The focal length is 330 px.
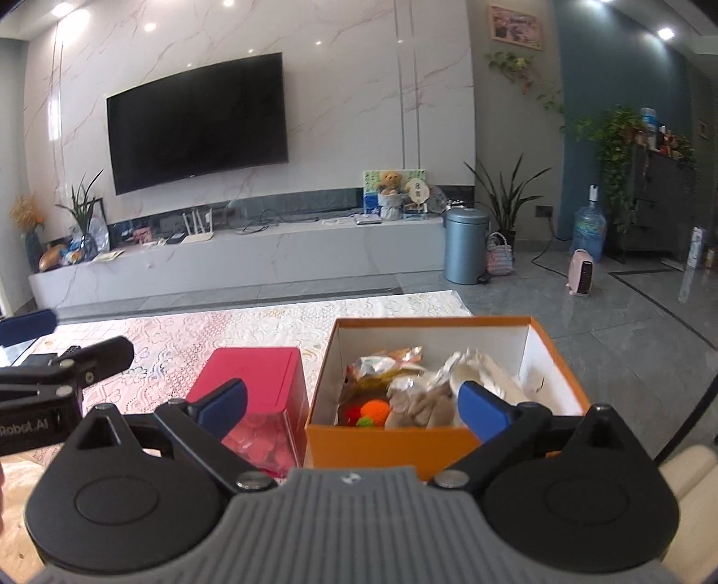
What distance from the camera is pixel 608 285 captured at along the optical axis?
167.7cm

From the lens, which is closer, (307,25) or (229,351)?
(229,351)

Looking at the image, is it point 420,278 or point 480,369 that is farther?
point 420,278

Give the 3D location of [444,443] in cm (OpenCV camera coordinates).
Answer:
(8.3, 12.9, 28.2)

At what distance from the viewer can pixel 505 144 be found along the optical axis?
6.239 ft

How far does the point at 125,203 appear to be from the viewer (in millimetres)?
1838

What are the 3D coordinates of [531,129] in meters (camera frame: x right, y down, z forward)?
(1.210, -1.181, 1.850)

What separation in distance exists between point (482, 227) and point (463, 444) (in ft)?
5.154

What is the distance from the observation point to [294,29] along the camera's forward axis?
1.483 metres

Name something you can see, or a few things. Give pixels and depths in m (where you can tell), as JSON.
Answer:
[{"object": "red box", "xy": [254, 373], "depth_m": 0.356}, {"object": "orange box", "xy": [391, 442], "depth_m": 0.288}, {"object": "white cloth bag", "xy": [482, 374]}, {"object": "grey plush", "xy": [422, 404], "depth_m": 0.308}, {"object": "white patterned cloth", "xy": [251, 328], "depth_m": 0.676}, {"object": "orange knitted ball", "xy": [375, 409], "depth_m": 0.365}]

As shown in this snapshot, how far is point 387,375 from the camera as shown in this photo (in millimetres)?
428

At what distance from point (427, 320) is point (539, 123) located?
2.204 metres

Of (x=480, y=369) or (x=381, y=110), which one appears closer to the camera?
(x=480, y=369)

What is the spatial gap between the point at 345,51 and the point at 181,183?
4.264 feet

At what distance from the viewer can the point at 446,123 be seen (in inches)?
71.84

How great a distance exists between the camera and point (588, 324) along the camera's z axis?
1.327 metres

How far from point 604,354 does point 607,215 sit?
1545 mm

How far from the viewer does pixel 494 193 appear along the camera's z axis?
6.135 ft
